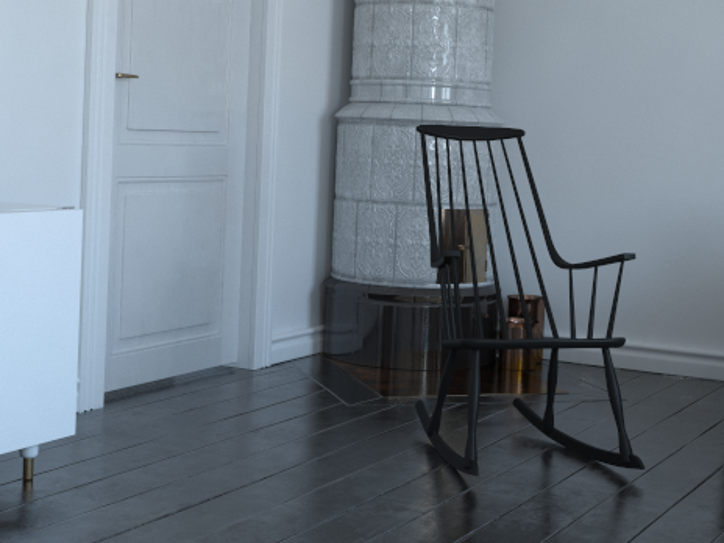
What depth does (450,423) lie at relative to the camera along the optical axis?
467 cm

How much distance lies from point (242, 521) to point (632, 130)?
3.02m

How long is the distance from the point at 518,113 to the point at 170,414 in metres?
2.26

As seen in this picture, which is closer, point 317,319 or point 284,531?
point 284,531

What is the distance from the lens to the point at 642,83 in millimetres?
5766

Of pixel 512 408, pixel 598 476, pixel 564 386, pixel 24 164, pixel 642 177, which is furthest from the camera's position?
pixel 642 177

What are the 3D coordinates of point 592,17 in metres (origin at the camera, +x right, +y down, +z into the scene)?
(0.99, -1.09, 5.85)

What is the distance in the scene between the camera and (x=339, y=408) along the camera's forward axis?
4847 millimetres

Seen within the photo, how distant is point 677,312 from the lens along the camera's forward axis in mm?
5768

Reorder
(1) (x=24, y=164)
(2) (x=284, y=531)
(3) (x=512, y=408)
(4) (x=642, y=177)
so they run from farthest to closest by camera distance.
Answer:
1. (4) (x=642, y=177)
2. (3) (x=512, y=408)
3. (1) (x=24, y=164)
4. (2) (x=284, y=531)

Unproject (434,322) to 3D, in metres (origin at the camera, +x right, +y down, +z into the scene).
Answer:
(0.30, 0.20, 5.64)

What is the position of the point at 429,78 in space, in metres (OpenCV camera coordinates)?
(0.28, -0.79, 5.61)

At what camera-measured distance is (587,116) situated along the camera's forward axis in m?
5.89

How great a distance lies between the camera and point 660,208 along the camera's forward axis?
5.77 metres

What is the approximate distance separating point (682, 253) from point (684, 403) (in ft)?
2.66

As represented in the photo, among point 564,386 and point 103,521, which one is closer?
point 103,521

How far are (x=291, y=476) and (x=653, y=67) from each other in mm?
2736

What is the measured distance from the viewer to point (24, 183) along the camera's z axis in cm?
431

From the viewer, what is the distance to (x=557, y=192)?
19.6 feet

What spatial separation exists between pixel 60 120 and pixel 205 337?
1241 millimetres

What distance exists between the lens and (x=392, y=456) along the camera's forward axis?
4178mm

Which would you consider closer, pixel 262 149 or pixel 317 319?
pixel 262 149

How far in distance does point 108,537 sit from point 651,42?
3.44 metres
